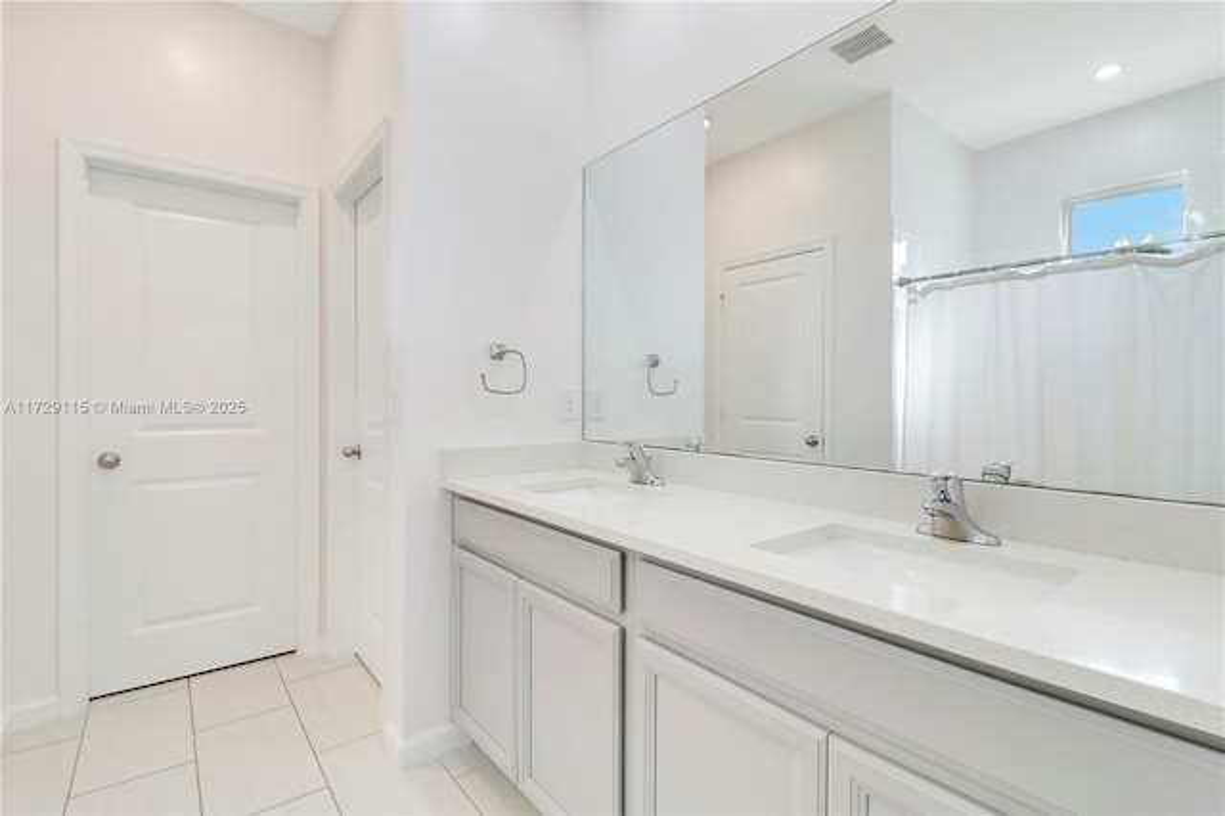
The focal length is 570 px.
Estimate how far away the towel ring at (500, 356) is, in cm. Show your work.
Edges: (502, 343), (502, 396)
Actual size ≈ 18.3 cm
Size in the image = 396 - 343 = 53 px
Distance = focal length × actual size / size in the image = 570 × 18.3 / 53 = 196.8 cm
